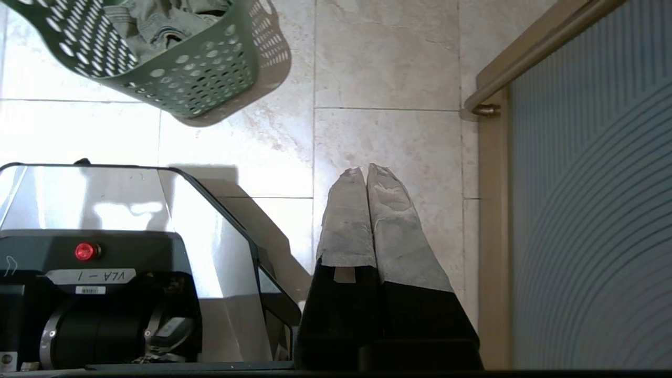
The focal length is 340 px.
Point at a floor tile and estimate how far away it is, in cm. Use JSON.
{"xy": [388, 49], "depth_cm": 75.5}
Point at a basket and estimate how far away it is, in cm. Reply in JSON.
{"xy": [197, 75], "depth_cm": 52.7}
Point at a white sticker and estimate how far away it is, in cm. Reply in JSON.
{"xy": [61, 276], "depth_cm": 45.8}
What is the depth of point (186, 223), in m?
0.476
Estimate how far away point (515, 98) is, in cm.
62.2
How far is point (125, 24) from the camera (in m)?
0.664
